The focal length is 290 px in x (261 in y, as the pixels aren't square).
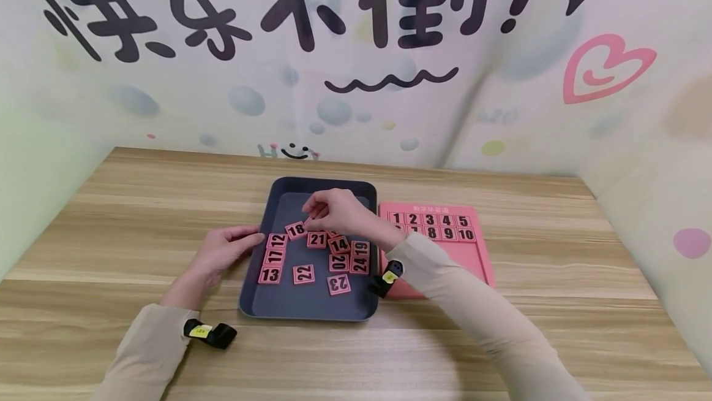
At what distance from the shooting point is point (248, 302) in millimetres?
423

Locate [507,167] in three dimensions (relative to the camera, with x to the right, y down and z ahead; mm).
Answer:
(336, -79, 637)

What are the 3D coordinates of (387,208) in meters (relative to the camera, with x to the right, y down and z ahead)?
(0.058, 0.017, 0.542)

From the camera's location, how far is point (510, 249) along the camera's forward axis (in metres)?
0.514

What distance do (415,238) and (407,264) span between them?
0.034 m

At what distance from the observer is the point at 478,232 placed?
51.9 cm

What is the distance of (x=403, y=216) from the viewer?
532 mm

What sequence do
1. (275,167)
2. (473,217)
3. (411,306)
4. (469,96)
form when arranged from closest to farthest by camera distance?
(411,306) → (469,96) → (473,217) → (275,167)

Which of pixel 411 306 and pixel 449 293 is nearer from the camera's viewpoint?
pixel 449 293

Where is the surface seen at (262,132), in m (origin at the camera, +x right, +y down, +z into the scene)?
(-0.180, -0.143, 0.569)

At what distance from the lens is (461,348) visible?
405 millimetres

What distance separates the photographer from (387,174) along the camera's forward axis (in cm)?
61.5

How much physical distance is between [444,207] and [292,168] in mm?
320

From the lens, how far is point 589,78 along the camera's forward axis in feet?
1.516

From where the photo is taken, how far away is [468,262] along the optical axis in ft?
1.583

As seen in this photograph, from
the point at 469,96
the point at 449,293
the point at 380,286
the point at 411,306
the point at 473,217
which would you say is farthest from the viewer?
the point at 473,217

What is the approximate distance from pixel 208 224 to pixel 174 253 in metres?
0.070

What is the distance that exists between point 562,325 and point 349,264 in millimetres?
339

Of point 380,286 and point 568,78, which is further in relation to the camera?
point 568,78

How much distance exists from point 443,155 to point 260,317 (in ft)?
1.542

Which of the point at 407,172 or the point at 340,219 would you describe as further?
the point at 407,172

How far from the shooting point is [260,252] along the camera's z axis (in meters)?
0.463

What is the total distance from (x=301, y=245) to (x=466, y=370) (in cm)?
30.9
